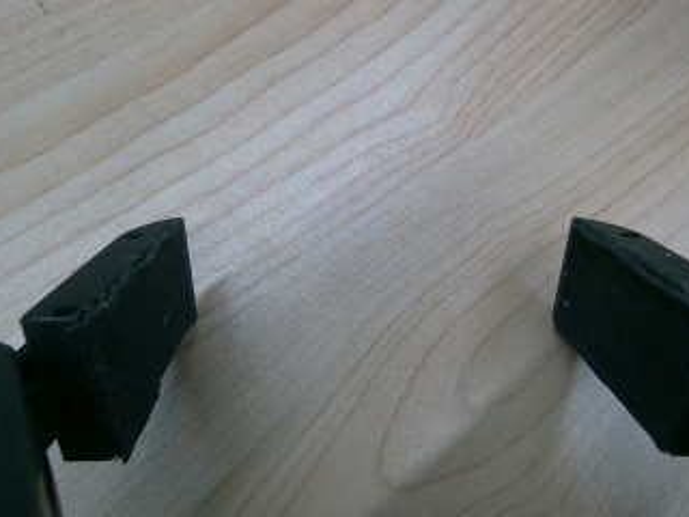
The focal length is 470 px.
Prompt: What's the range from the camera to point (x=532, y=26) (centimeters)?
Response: approx. 14.0 cm

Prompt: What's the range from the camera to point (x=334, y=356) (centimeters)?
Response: approx. 9.9 cm

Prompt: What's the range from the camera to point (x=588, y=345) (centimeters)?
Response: approx. 8.7 cm

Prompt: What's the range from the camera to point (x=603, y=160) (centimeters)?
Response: approx. 12.0 cm

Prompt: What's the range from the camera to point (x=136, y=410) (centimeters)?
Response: approx. 7.0 cm

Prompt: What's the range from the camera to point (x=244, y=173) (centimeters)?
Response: approx. 11.7 cm

